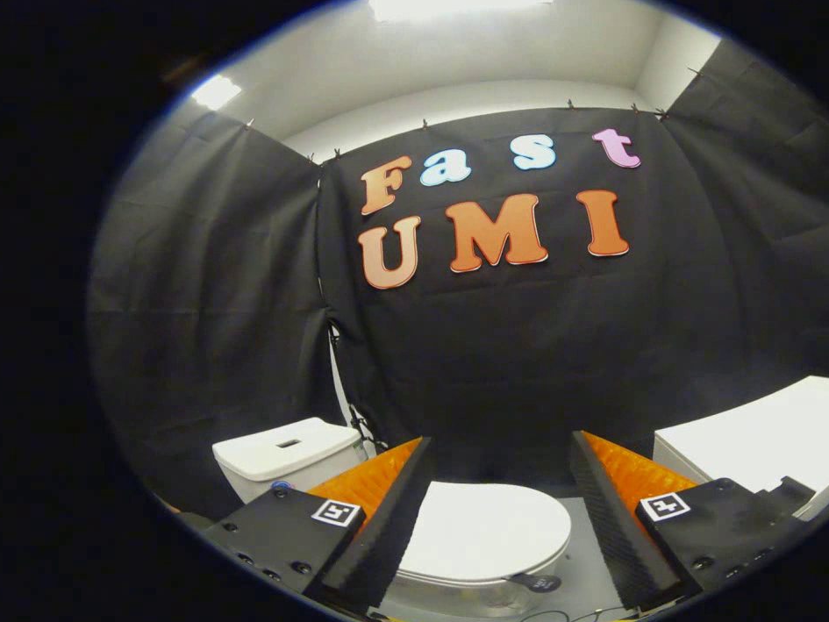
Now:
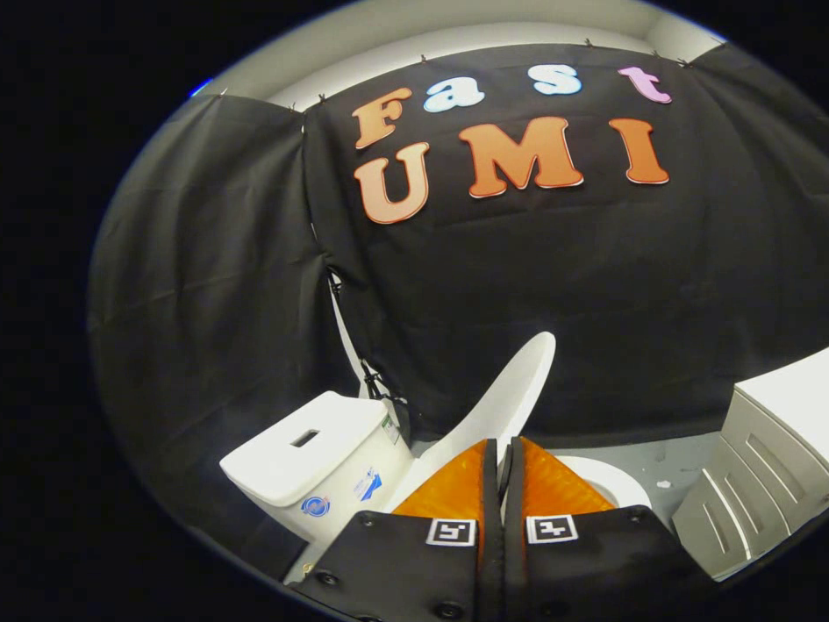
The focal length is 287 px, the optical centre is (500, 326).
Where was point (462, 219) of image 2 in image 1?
[444, 290]
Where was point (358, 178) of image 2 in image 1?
[361, 243]
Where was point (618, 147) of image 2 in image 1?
[583, 221]
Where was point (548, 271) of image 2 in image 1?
[515, 338]
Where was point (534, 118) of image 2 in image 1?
[510, 196]
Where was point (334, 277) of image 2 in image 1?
[334, 330]
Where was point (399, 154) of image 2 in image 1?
[396, 225]
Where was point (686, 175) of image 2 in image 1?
[646, 242]
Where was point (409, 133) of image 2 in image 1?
[405, 205]
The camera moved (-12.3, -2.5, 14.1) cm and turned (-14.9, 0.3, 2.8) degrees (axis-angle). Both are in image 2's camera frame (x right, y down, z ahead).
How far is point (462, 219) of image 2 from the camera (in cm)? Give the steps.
Match in image 1: (444, 290)
Lens distortion: too large to triangulate
Depth ≈ 100.4 cm
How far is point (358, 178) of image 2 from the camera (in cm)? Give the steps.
Match in image 1: (361, 243)
Lens distortion: too large to triangulate
Depth ≈ 101.1 cm
